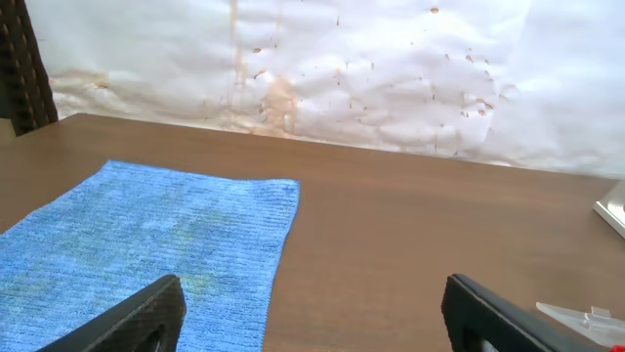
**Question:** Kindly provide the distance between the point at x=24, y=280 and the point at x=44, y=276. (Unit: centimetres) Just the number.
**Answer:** 1.5

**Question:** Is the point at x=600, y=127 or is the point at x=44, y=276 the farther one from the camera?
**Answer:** point at x=600, y=127

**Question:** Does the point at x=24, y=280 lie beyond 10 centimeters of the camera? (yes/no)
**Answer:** Yes.

